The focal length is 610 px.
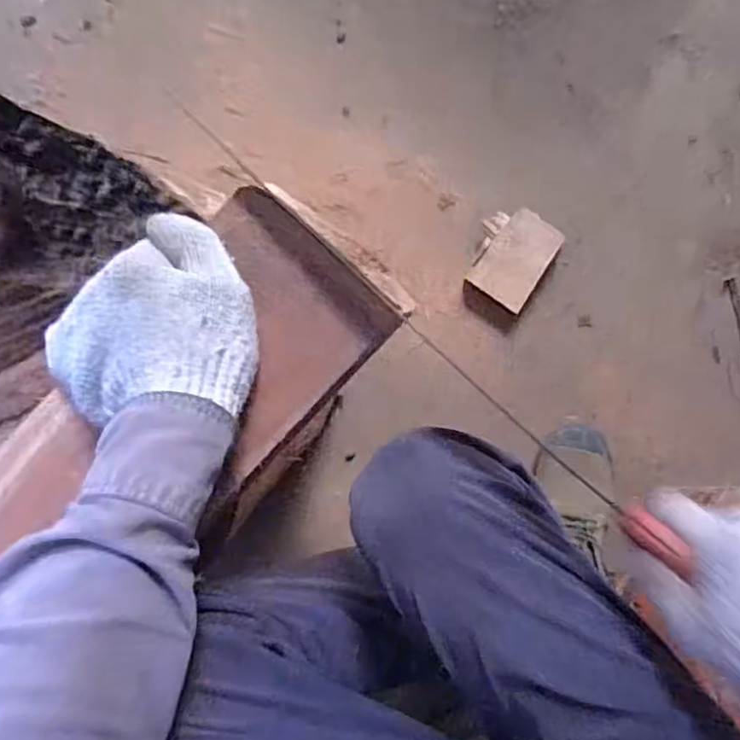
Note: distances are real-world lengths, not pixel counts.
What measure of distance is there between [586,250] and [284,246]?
0.501m

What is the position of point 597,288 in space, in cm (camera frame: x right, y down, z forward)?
(29.6, -10.3, 76.8)

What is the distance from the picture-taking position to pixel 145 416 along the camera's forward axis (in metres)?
0.341

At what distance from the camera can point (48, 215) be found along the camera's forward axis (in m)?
0.496

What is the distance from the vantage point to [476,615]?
352mm

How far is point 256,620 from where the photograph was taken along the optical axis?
15.15 inches

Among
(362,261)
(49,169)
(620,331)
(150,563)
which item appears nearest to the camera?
(150,563)

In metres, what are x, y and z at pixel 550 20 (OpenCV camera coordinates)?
(0.229, -0.422, 0.780)

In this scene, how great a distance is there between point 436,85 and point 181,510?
0.668 m

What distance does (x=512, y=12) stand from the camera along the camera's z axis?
2.598 ft

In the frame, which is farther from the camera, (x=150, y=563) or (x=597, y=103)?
(x=597, y=103)

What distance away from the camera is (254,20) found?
840 mm

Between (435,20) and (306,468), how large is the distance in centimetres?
57.5

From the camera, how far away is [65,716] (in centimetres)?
25.7

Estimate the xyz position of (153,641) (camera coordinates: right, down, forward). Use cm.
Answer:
(-9.8, 12.8, 29.6)

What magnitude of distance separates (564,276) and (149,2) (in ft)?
1.928

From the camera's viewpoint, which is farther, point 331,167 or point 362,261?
point 331,167

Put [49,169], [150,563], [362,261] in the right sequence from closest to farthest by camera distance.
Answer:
[150,563] < [362,261] < [49,169]

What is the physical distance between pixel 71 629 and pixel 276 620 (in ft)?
0.480

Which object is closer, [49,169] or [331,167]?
[49,169]

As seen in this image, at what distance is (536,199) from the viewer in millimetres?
789

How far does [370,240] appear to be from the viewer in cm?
81.9

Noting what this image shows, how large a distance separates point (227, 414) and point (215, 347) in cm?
3.9
